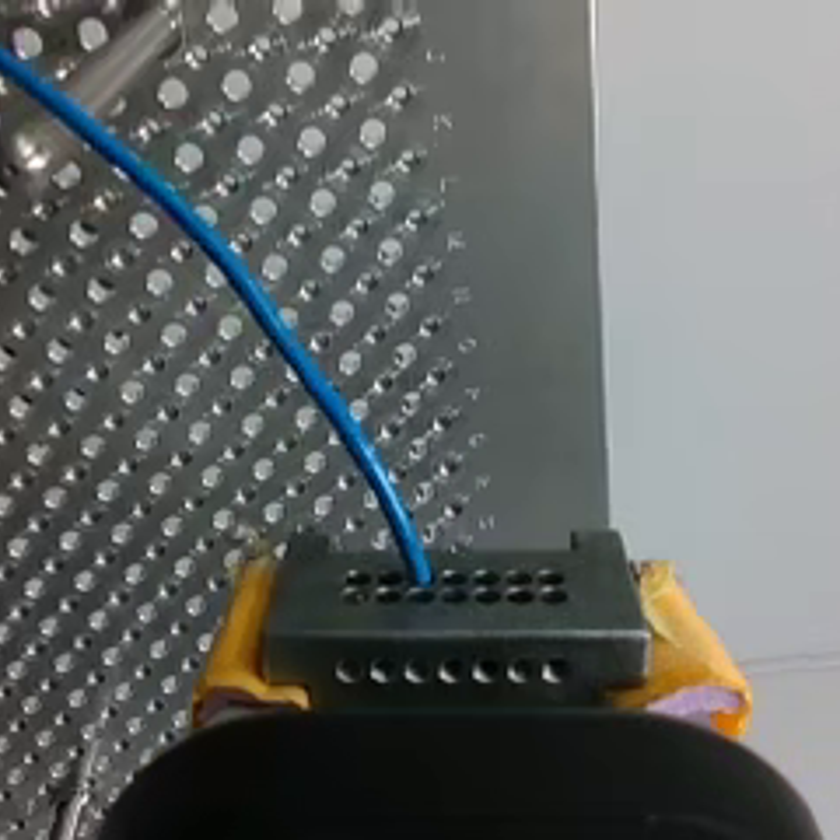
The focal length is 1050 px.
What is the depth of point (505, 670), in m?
0.112
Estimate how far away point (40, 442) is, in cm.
39.4
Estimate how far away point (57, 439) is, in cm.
39.2
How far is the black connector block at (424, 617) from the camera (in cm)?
11.2
